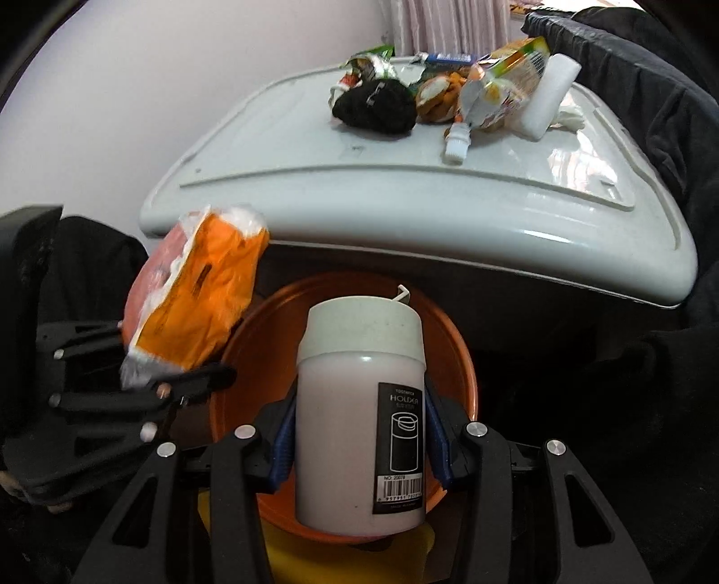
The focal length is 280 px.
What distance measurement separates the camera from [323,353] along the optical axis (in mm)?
86

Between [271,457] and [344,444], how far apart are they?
0.02 meters

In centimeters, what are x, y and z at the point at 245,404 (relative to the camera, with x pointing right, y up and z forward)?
(-12.1, -9.5, 25.6)

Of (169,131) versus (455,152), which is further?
(169,131)

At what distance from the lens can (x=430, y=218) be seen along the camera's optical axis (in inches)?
6.25

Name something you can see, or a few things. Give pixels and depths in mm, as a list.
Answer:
- white tube (459, 139): 162 mm
- white cylindrical toothpick holder (355, 404): 75 mm
- white plastic table (405, 189): 177 mm

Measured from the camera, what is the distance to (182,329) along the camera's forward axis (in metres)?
0.12

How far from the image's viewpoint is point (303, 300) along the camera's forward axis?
0.27 meters

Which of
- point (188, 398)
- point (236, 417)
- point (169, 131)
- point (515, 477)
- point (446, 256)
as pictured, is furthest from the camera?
point (169, 131)

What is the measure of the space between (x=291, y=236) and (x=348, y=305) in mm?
120

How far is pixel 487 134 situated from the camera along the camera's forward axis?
0.20m

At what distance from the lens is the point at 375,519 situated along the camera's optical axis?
0.207 ft

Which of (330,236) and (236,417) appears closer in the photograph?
(330,236)

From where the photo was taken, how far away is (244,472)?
59 mm

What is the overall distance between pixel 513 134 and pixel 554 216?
0.382 ft

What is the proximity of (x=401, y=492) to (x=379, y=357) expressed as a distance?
0.04 metres

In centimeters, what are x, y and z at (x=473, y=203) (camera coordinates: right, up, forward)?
(7.1, 7.0, 15.8)

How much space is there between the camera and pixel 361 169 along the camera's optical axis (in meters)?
0.20
